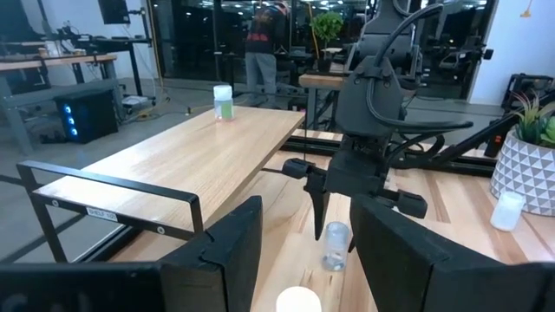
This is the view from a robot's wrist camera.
Sliding the small pale bluish bottle @ [222, 90] over to the translucent bottle @ [334, 258] would move it in the image in this vertical direction: down.
From the camera's view, the translucent bottle @ [334, 258] is located, with respect to the hand, on the right.
Compared with the translucent bottle @ [334, 258], the small pale bluish bottle @ [222, 90] sits to the left in the photo.
